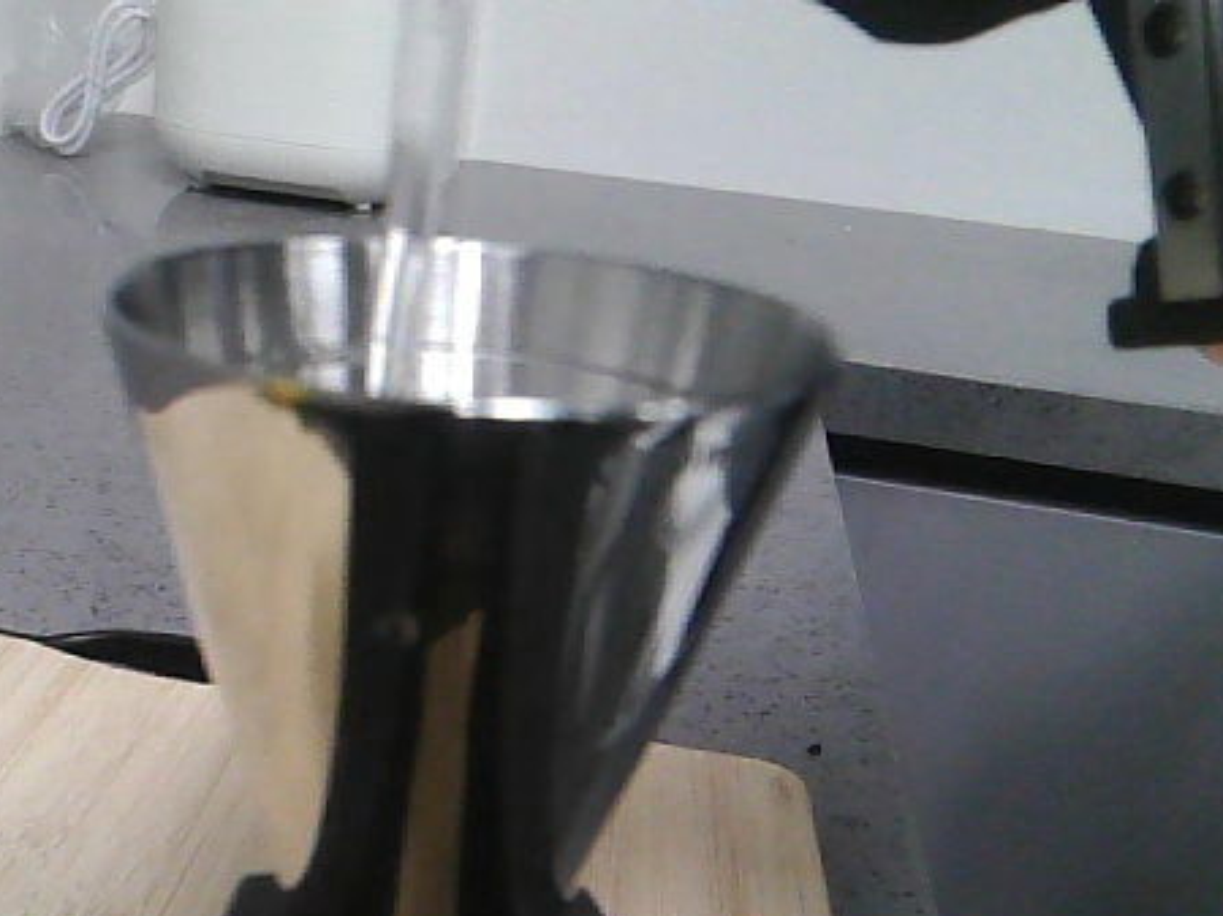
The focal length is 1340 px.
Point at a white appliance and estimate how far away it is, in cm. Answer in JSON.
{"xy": [273, 88], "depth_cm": 89.4}
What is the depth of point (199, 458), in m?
0.076
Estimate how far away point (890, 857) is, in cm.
29.8
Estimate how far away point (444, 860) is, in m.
0.084
